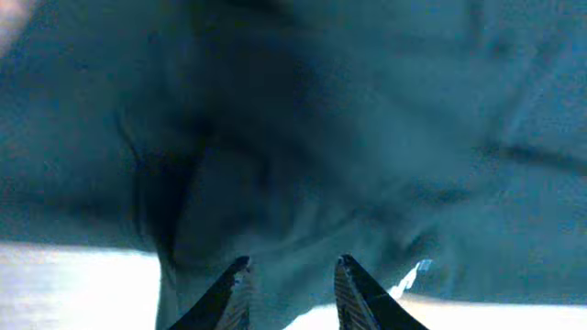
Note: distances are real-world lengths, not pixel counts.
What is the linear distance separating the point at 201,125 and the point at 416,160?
0.127m

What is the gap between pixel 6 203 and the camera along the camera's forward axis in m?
0.126

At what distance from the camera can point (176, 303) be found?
14.3 cm

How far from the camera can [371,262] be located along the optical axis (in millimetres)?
171

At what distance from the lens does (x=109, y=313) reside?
138 mm

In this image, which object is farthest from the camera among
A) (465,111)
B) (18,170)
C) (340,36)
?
(465,111)

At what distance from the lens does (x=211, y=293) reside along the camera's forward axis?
0.067 meters

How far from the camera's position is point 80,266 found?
13.5cm

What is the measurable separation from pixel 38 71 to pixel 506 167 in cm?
26.7

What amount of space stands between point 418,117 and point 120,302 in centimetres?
18.8

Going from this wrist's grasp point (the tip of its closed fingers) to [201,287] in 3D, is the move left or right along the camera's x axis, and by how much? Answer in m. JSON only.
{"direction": "left", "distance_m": 0.046}

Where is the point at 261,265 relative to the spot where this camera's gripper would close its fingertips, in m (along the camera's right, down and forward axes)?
(-0.017, 0.018, 0.060)

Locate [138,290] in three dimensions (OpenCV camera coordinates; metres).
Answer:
(-0.075, 0.059, 0.141)

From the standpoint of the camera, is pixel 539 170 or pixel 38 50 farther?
pixel 539 170

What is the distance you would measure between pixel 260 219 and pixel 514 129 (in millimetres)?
181

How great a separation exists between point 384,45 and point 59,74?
0.536 ft

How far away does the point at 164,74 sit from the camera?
0.464ft

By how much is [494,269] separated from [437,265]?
0.155ft

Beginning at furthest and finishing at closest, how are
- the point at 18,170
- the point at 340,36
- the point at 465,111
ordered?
the point at 465,111 > the point at 340,36 > the point at 18,170

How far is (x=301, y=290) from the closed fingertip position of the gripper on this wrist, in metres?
0.073

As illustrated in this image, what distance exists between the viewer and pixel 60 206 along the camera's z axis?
0.132 meters

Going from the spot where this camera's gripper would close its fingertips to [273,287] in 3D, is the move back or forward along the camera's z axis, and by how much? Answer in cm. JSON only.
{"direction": "forward", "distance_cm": 6.1}

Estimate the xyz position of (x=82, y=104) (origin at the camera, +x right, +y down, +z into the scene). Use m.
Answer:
(-0.096, -0.027, 0.132)

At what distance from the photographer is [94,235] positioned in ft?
0.445

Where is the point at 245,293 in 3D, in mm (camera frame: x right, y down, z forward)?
(-14, 35, 80)

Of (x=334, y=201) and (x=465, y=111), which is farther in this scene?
(x=465, y=111)
